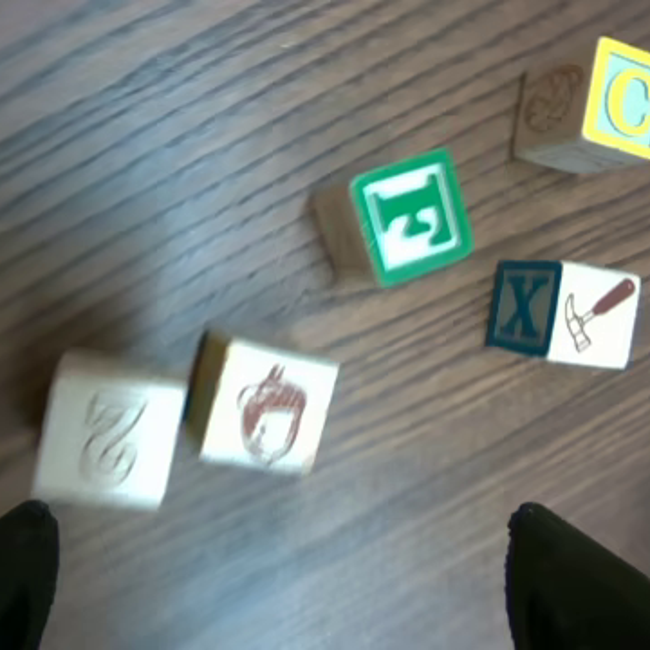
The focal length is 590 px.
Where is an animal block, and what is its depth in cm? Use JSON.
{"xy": [594, 96], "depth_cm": 16.5}
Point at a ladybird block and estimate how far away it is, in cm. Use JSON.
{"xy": [262, 387], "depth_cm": 14.6}
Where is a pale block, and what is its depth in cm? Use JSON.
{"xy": [114, 403], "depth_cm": 13.6}
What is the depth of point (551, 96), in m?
0.179
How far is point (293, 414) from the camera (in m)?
0.149
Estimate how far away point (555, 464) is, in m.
0.212
